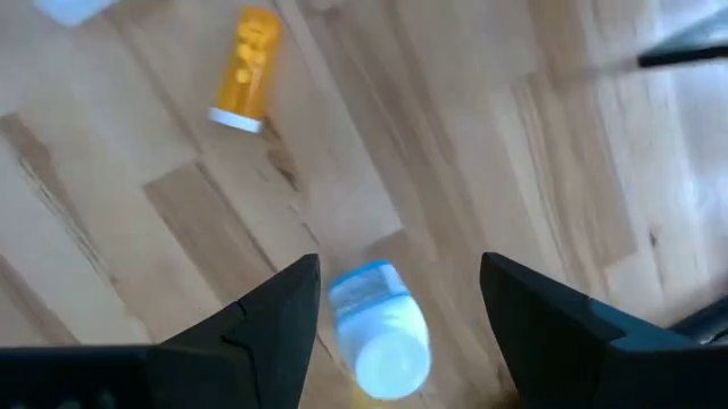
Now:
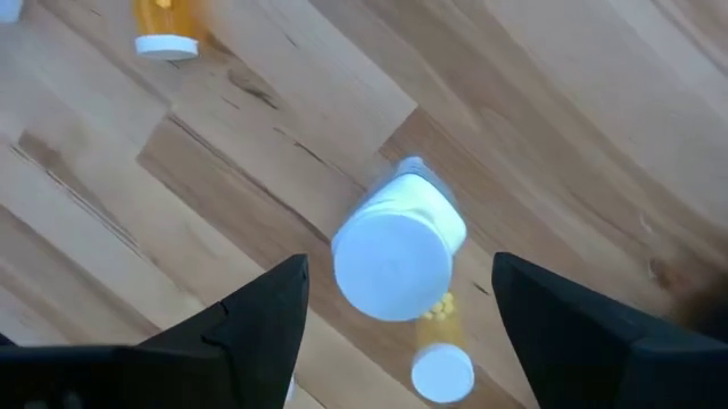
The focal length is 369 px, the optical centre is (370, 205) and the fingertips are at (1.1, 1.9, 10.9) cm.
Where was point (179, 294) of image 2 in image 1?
[126, 317]
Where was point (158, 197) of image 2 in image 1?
[149, 225]
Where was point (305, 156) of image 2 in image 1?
[304, 235]
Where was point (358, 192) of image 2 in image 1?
[336, 273]
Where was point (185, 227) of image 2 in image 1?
[165, 259]
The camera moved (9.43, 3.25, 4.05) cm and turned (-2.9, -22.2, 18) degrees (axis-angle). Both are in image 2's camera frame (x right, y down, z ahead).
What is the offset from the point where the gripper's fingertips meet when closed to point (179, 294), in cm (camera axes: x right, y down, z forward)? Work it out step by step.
Match in image 1: (126, 317)
Lens distortion: small
Corrected for the turn = (126, 317) rotated by (2.9, 22.2, -18) degrees = (331, 322)
Disparity in x = 331 - 179 = 152 px
Pixels from centre = 331 - 370 = -39 px
Depth = (focal length · move right - pixels from centre · move ahead) / disparity = (369 · 9.43 - (-39) · 4.05) / 152 = (3479.67 - (-157.95)) / 152 = 3637.62 / 152 = 23.9 cm
Right of the camera ≈ -12.6 cm
Down from the camera ≈ 5.8 cm
Offset = (right, down, depth) - fingertips = (-12.6, 5.8, 23.9) - (1.1, 1.9, 10.9) = (-13.7, 3.9, 13.0) cm
Between the fingers? no
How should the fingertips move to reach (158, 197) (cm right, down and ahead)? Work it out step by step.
Match in image 1: (149, 225)
Lens distortion: small
Corrected for the turn = (149, 225) rotated by (2.9, 22.2, -18) degrees = (323, 243)
Disparity in x = 323 - 158 = 165 px
Pixels from centre = 323 - 370 = -47 px
Depth = (focal length · move right - pixels from centre · move ahead) / disparity = (369 · 9.43 - (-47) · 4.05) / 165 = (3479.67 - (-190.35)) / 165 = 3670.02 / 165 = 22.2 cm
Right of the camera = (x - centre x) · depth / focal length = (158 - 370) · 22.2 / 369 = -12.8 cm
Down from the camera = (y - centre y) · depth / focal length = (197 - 205) · 22.2 / 369 = -0.5 cm
Offset = (right, down, depth) - fingertips = (-12.8, -0.5, 22.2) - (1.1, 1.9, 10.9) = (-13.9, -2.4, 11.3) cm
Between the fingers? no
